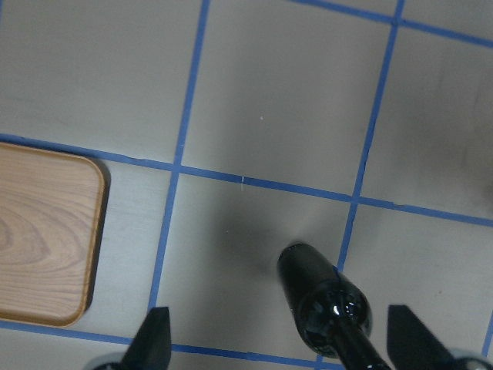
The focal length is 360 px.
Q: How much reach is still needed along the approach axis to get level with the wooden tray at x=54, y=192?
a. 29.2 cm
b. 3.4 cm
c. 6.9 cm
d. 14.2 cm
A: a. 29.2 cm
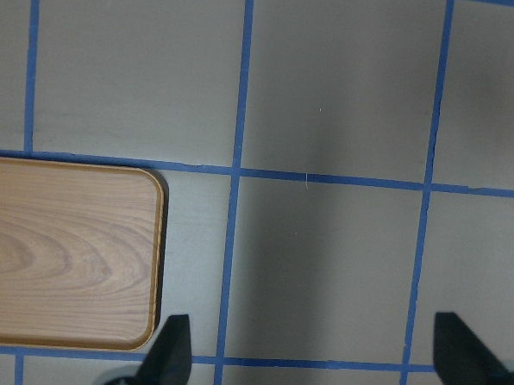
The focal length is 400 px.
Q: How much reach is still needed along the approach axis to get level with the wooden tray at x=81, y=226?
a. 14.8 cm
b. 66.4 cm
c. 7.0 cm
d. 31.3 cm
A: d. 31.3 cm
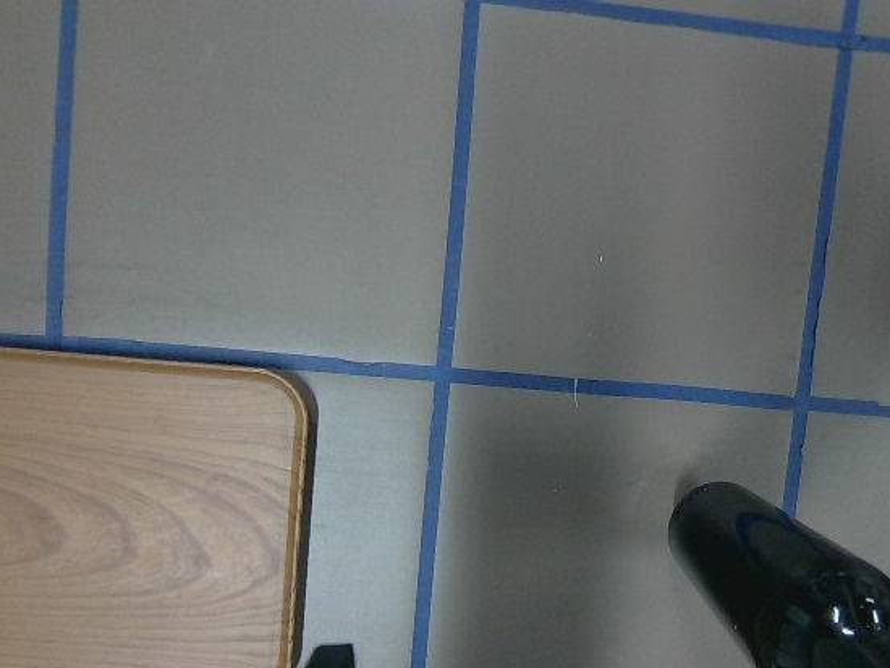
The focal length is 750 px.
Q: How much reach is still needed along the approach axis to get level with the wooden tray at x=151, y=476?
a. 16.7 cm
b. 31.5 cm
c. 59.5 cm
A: b. 31.5 cm
